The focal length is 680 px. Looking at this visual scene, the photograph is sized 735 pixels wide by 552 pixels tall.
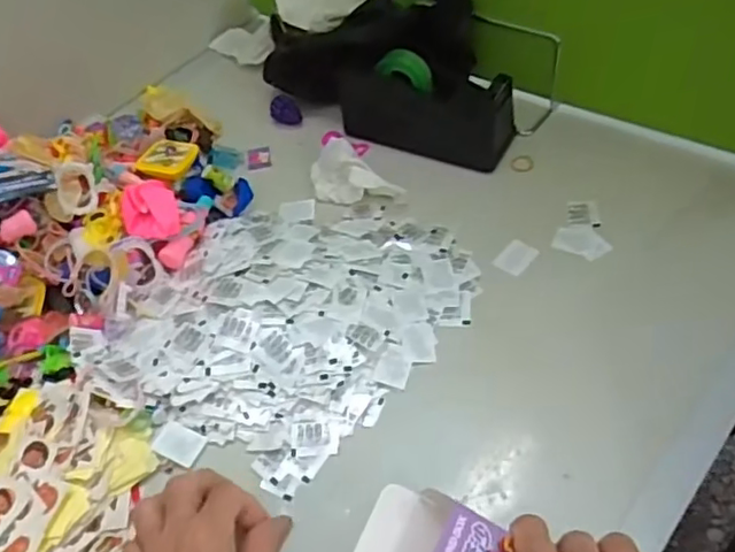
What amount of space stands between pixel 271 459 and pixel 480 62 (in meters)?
0.424

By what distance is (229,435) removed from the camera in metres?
0.459

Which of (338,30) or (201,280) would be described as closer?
(201,280)

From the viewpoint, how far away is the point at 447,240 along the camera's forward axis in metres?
0.552

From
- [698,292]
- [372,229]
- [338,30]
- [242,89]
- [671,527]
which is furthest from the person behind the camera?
[242,89]

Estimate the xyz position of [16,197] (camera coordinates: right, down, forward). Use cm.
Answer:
(-26.5, -5.9, 50.4)

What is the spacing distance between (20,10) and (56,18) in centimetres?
3.9

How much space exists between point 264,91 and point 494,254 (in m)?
0.321

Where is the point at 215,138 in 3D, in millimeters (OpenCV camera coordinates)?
(-149, -134, 658)

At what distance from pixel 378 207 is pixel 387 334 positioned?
5.56 inches

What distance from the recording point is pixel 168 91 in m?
0.709

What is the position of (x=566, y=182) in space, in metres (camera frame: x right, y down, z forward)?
(0.168, -0.079, 0.582)

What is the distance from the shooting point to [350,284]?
50.4 cm

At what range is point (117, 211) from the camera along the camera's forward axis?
0.539 metres

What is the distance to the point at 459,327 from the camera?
502 millimetres

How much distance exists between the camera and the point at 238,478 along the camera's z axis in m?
0.440

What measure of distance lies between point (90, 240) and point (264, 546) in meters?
0.288

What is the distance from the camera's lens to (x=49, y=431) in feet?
1.471

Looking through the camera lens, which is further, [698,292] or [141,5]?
[141,5]

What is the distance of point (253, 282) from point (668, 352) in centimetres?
29.7

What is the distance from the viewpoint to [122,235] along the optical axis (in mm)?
540

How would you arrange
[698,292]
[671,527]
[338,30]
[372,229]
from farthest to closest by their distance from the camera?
1. [338,30]
2. [372,229]
3. [698,292]
4. [671,527]
